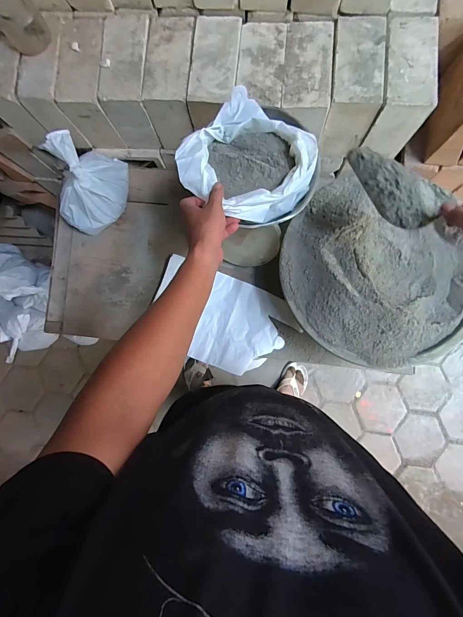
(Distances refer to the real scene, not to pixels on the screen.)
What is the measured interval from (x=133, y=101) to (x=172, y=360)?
0.647 m

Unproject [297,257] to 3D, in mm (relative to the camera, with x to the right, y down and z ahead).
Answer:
(144, -112, 721)

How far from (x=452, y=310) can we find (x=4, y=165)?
4.510 ft

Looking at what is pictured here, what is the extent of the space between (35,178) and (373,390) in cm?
160.1

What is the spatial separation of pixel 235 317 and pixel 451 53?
0.805 m

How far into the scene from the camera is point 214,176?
59.2 cm

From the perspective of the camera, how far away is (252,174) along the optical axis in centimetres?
59.8

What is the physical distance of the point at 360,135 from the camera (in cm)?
80.5

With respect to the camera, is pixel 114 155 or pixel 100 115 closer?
pixel 100 115

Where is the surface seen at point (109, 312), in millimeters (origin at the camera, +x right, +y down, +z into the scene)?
(-355, 13, 933)

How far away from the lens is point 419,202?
0.509 m

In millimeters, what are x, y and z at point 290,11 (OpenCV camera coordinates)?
(129, -652, 722)

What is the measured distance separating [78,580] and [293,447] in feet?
0.662

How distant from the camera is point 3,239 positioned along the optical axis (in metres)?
1.532

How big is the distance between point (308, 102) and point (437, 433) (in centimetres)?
146.2

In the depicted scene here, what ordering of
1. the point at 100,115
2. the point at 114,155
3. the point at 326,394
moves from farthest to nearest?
the point at 326,394 → the point at 114,155 → the point at 100,115

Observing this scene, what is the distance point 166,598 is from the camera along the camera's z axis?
0.168 metres

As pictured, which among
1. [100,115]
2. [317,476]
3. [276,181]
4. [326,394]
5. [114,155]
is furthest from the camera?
[326,394]

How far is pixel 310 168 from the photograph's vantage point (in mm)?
584

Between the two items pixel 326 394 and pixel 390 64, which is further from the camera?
pixel 326 394

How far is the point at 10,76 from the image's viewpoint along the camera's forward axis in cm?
74.5

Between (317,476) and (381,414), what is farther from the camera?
(381,414)

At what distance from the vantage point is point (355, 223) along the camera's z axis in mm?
694
